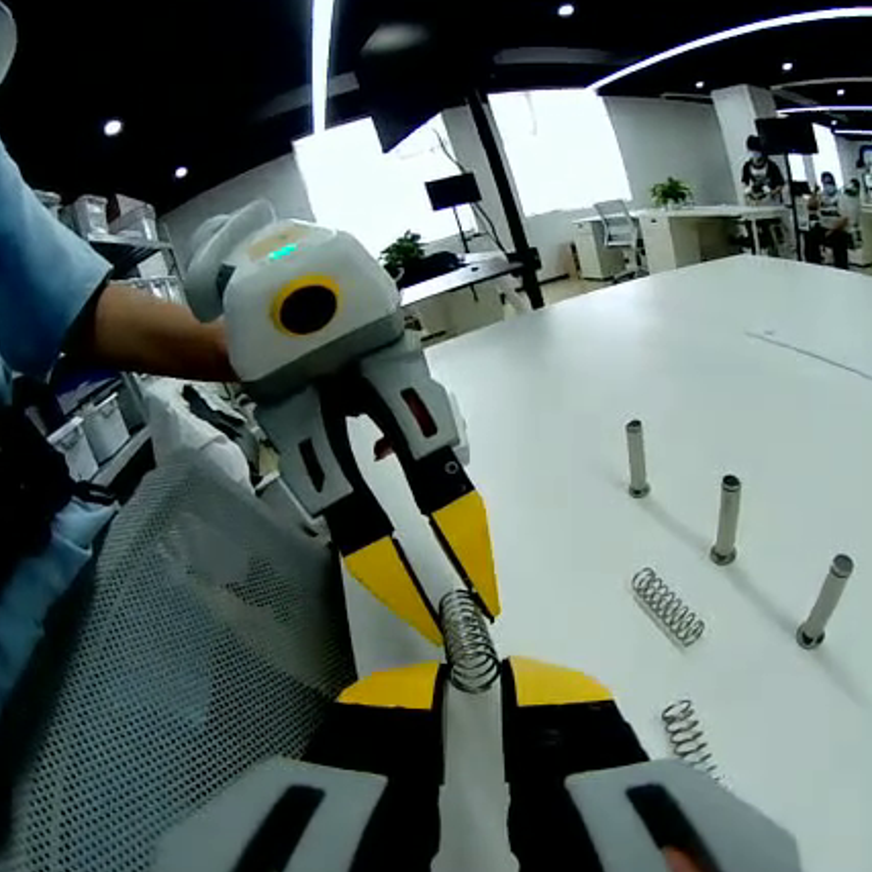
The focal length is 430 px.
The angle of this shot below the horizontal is 25 deg.
